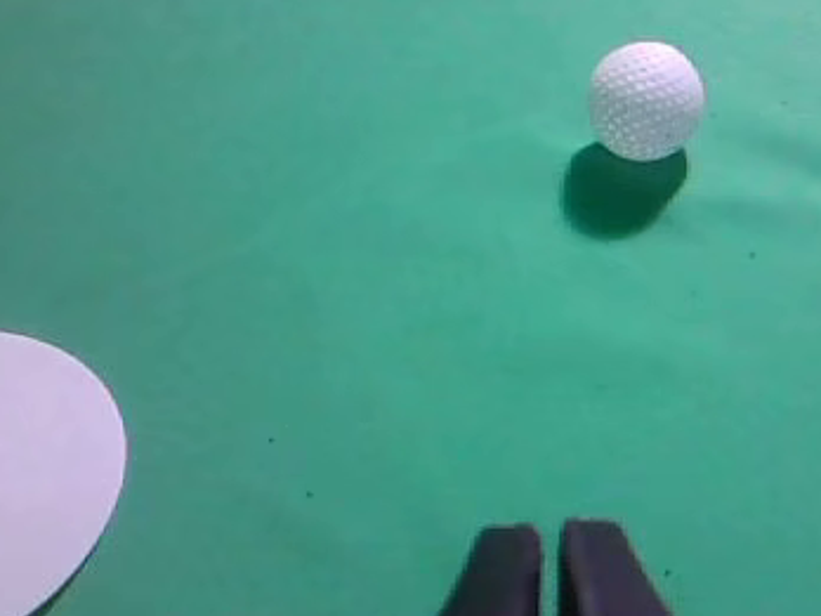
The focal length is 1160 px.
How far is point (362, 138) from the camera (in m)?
0.429
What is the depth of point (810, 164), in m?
0.393
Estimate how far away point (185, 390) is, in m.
0.363
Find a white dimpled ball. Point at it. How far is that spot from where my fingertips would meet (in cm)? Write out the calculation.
Where the fingertips would meet: pixel (555, 613), depth ≈ 12.0 cm
White dimpled ball: pixel (645, 86), depth ≈ 37.3 cm
Forward = object depth − fingertip depth = 37.3 − 12.0 = 25.3 cm
Right of the fingertips ≈ 3.3 cm
Down from the fingertips ≈ -10.3 cm
Total distance = √(forward² + right² + down²) = √(25.3² + 3.3² + (-10.3)²) = 27.5 cm
